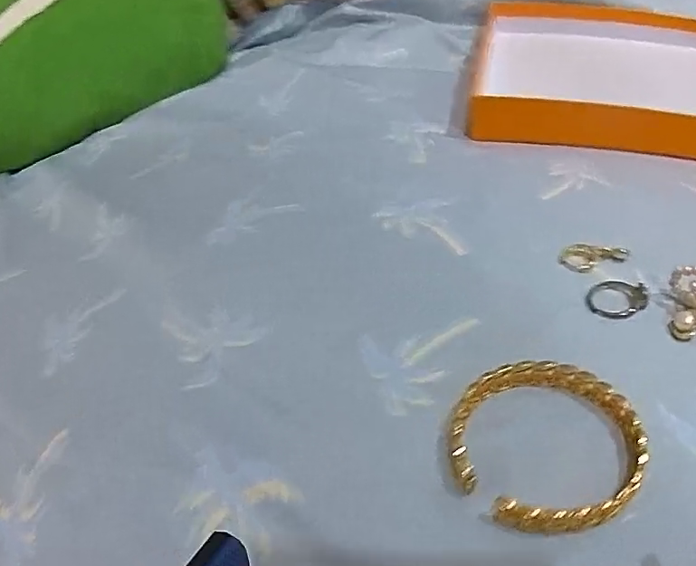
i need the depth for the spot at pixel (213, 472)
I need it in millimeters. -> around 166 millimeters
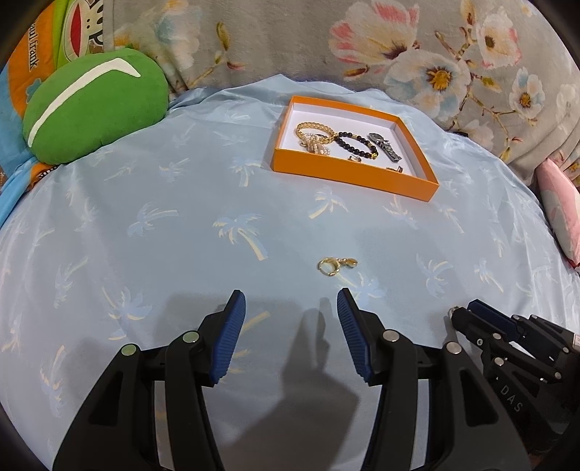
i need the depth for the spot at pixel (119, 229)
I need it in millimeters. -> around 161 millimeters
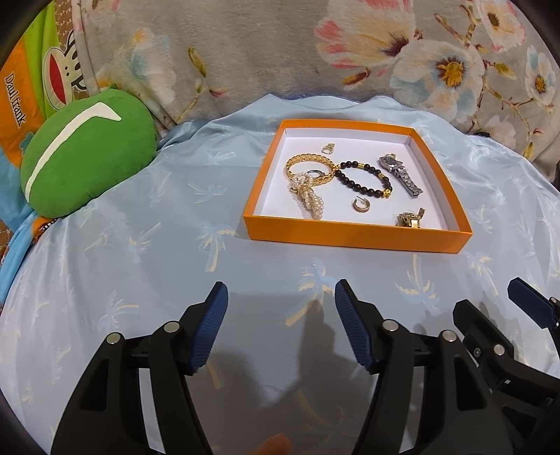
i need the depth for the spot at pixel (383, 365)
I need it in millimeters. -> around 58 millimeters
